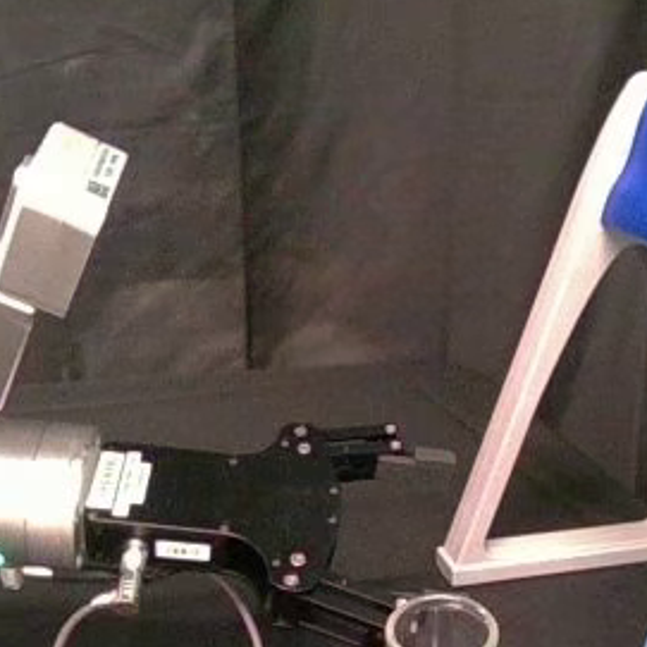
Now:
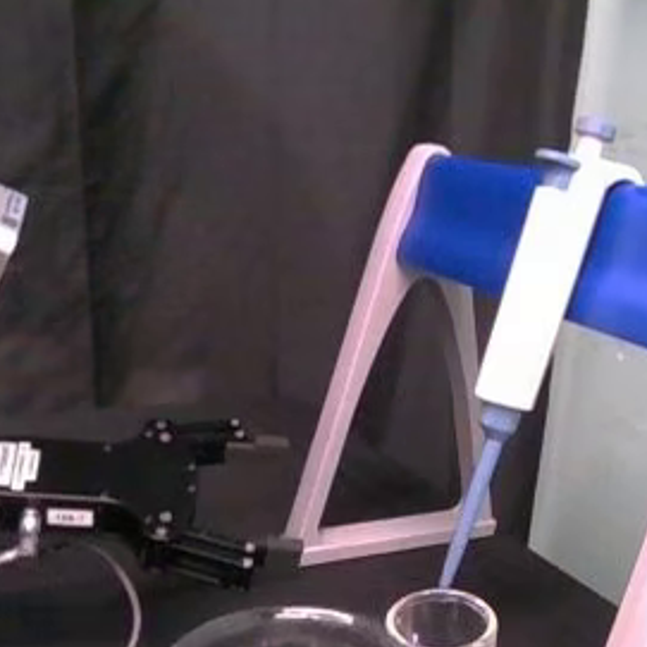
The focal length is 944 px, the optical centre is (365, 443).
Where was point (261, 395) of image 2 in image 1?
[427, 357]
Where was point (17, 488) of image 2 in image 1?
[121, 513]
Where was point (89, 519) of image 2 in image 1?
[206, 554]
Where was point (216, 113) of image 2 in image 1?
[389, 34]
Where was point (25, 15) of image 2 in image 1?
out of view
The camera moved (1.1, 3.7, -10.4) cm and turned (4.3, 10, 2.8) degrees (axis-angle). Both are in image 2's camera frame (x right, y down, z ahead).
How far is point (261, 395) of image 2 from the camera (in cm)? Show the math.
Match in image 1: (427, 357)
Lens distortion: small
Without the rotation = (427, 357) rotated by (-4.3, -10, -2.8) degrees = (259, 429)
Parallax in y = 429 − 395 = 34 px
Pixels from centre = 429 − 443 = -14 px
Depth = (focal length × move down − pixels from centre × move ahead) ÷ parallax = (944 × 3.7 − (-14) × (-10.4)) ÷ 34 = (3492.8 − 145.6) ÷ 34 = 3347.2 ÷ 34 = 98.4 cm
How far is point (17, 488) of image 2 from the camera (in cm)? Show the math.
Match in image 1: (121, 513)
Lens distortion: small
Without the rotation = (121, 513) rotated by (-4.3, -10, -2.8) degrees = (-62, 609)
Parallax in y = 609 − 488 = 121 px
Pixels from centre = 609 − 443 = 166 px
Depth = (focal length × move down − pixels from centre × move ahead) ÷ parallax = (944 × 3.7 − 166 × (-10.4)) ÷ 121 = (3492.8 − (-1726.4)) ÷ 121 = 5219.2 ÷ 121 = 43.1 cm
